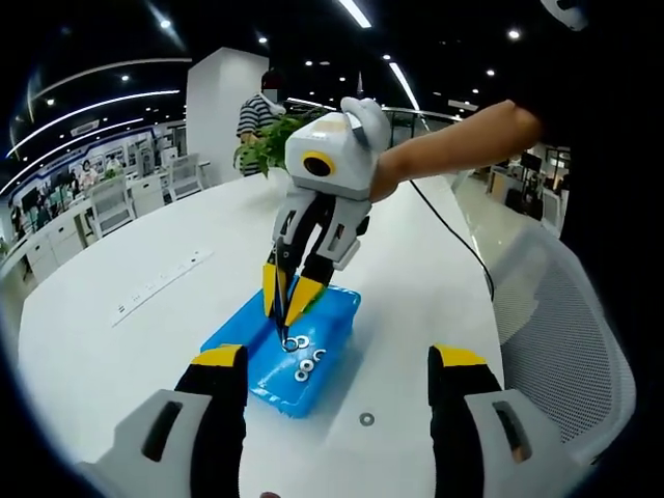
From the lens, point (413, 287) is about 14.4 inches away.
Straight-line distance, point (291, 186) to point (508, 311): 16.3 inches.
The distance between the lens and point (357, 248) is 7.6 inches.
The distance separating point (438, 184) and point (357, 248) is roughly 51.7 inches.
Of point (204, 131) and point (508, 311), the one sitting further away is point (204, 131).
Between point (291, 186) and point (438, 184), the lens is nearest to point (291, 186).
Measured in 3D, the distance from point (385, 358) to point (204, 131) is 142.2 inches.
From where the picture was taken, point (385, 358) is about 9.6 inches away.
